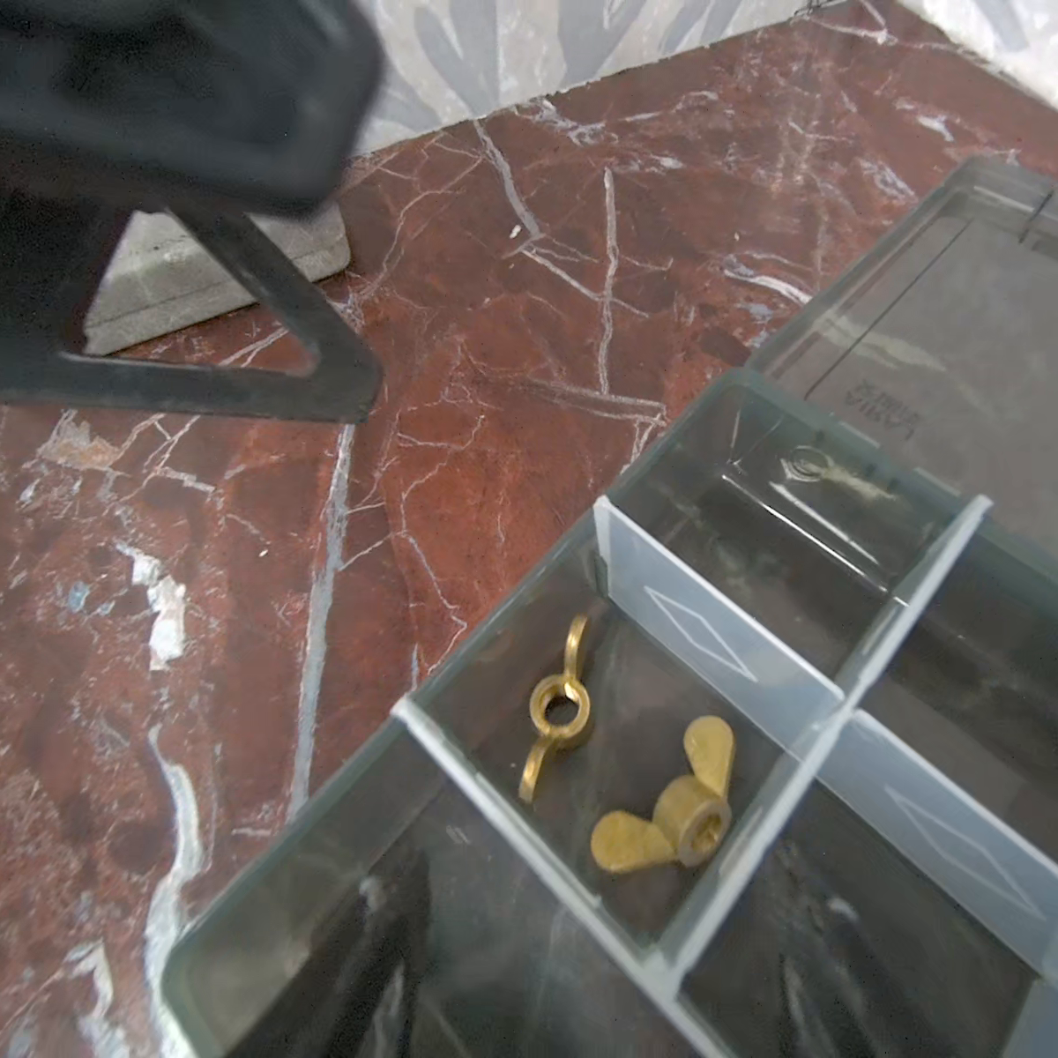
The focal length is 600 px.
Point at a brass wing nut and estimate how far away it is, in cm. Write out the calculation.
Position in the image: (635, 843)
Endpoints: (622, 873), (734, 755)
Apparent size = sqrt((734 - 622)^2 + (873 - 755)^2) = 163 px
Actual size ≈ 4.1 cm
Depth = focal length * actual size / apparent size = 600 * 4.1 / 163 = 15.1 cm
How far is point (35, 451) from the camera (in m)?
0.243
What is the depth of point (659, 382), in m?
0.243
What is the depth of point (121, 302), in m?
0.248
